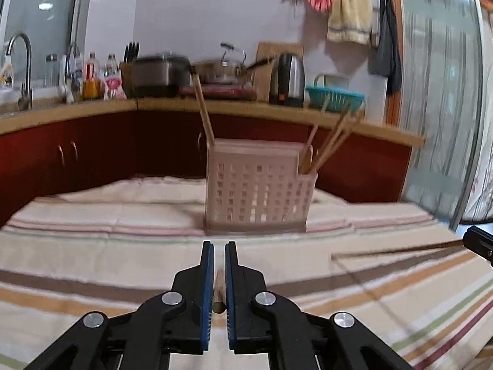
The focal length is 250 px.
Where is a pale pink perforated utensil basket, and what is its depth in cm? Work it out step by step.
Position in the image: (256, 192)
Opposite edges: (260, 232), (263, 141)
Size in the image = sqrt((263 - 260)^2 + (232 - 141)^2) = 91 px
True size ≈ 15.4 cm
Depth = focal length * true size / size in the image = 250 * 15.4 / 91 = 42.3 cm
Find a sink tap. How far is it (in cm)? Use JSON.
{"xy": [26, 91], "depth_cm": 84.6}
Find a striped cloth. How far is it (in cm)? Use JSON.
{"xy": [105, 249], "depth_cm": 34.5}
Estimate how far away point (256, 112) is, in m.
0.815
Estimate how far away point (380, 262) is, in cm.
33.9
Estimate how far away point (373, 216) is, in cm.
49.3
